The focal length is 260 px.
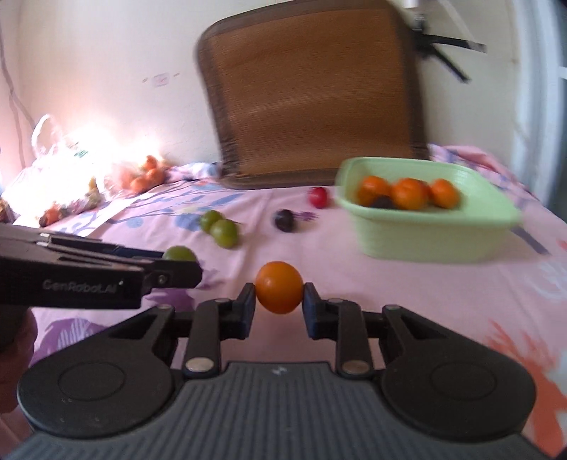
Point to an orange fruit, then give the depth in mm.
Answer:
(279,287), 126 mm

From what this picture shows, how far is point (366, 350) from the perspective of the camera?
0.205 ft

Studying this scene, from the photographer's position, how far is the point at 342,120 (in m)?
0.410

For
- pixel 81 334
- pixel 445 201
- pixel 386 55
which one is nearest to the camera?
pixel 81 334

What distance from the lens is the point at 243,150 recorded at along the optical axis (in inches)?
18.49

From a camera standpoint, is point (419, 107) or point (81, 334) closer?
point (81, 334)

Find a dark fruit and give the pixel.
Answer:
[382, 202]

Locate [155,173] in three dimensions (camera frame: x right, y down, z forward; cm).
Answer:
(-24.3, -10.7, 48.6)

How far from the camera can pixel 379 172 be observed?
1.026 feet

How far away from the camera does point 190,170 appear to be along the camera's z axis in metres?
0.487

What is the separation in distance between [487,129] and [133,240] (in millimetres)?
636

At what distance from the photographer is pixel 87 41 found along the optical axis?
378 mm

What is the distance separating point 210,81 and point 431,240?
0.432m

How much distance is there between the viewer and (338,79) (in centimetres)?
37.9

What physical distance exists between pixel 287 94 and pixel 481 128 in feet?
1.273

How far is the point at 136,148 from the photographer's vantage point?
51.0cm

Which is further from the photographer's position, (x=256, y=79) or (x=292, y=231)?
(x=256, y=79)

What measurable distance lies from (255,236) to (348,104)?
0.285 metres

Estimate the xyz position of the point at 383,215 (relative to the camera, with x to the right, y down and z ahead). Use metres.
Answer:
(0.075, -0.008, 0.177)
